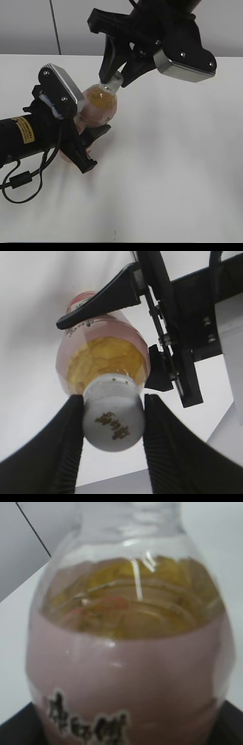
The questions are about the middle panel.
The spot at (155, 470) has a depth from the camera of 0.102 m.
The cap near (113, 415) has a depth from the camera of 0.107 m.
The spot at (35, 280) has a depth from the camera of 0.266 m.
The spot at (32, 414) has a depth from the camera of 0.342 m.
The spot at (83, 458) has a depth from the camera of 0.445 m.
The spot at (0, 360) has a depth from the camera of 0.285 m.
